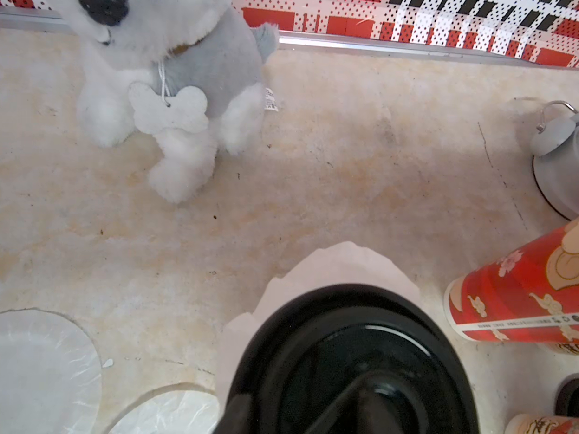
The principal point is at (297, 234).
Estimate the position of the husky plush with respect to the gripper's fingertips: three numbers x, y, z in mm, camera axes x right, y down, z forward. -> (-92, -142, 120)
